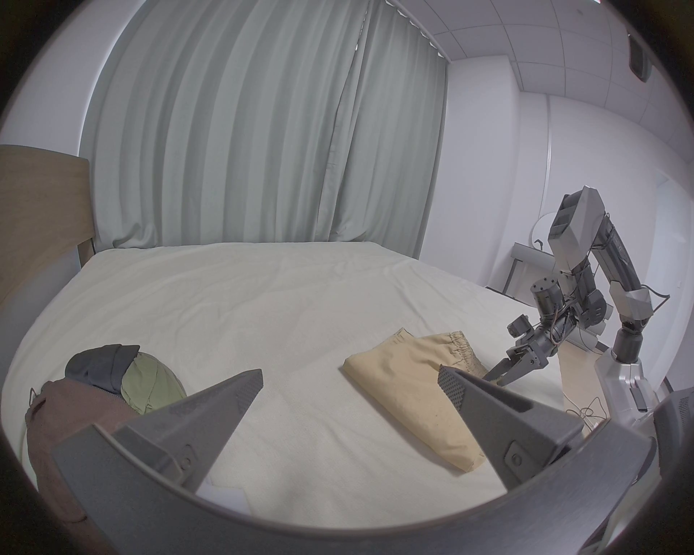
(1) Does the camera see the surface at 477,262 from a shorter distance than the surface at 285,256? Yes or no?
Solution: no
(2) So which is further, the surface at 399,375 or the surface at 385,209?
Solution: the surface at 385,209
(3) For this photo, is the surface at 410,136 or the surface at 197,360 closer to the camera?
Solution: the surface at 197,360
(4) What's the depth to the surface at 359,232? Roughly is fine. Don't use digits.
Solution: one hundred fifty-five centimetres
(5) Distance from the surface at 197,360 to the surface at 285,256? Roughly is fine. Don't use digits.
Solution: sixty-seven centimetres
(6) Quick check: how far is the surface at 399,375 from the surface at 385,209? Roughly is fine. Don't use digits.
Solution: one hundred fifty-nine centimetres
